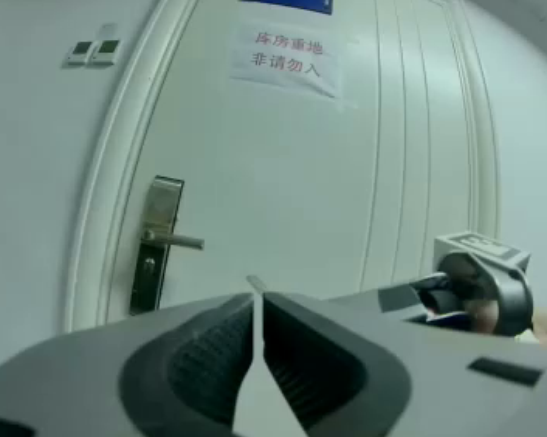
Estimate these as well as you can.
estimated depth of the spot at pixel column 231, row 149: 0.509m
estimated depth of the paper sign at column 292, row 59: 0.523m
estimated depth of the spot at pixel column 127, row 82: 0.470m
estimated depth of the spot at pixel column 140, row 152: 0.494m
